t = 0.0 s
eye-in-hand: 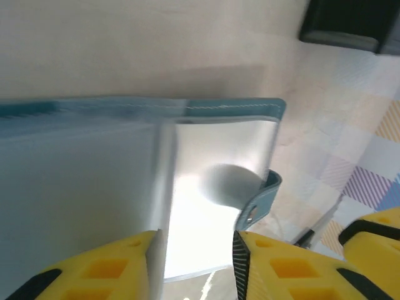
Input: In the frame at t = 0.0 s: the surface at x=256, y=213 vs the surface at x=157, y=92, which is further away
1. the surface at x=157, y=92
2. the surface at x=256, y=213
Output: 2. the surface at x=256, y=213
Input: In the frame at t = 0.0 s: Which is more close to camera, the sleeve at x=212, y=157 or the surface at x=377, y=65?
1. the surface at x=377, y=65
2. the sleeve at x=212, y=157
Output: 2. the sleeve at x=212, y=157
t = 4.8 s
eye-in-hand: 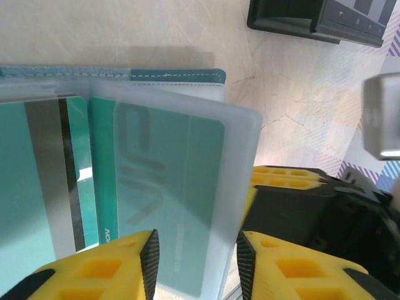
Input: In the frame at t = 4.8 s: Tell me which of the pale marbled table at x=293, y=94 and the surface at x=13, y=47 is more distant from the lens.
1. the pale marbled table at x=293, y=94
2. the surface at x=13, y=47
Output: 1. the pale marbled table at x=293, y=94
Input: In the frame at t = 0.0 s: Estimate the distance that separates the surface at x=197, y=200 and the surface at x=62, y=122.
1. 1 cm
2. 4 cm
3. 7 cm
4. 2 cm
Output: 3. 7 cm
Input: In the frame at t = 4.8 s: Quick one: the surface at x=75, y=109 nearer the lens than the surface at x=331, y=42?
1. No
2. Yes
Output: 2. Yes
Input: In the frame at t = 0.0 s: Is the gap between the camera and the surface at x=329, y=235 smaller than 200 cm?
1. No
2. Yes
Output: 2. Yes
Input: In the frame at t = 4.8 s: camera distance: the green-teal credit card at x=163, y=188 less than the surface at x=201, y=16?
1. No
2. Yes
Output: 2. Yes
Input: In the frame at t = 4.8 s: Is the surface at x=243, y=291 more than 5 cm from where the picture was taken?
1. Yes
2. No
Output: 1. Yes
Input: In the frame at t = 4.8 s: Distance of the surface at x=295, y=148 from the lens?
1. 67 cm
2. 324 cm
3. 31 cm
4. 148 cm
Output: 3. 31 cm
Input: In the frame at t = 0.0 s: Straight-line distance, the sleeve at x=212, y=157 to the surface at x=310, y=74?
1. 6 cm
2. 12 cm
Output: 2. 12 cm
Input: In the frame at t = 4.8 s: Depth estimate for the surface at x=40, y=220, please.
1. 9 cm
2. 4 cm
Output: 1. 9 cm
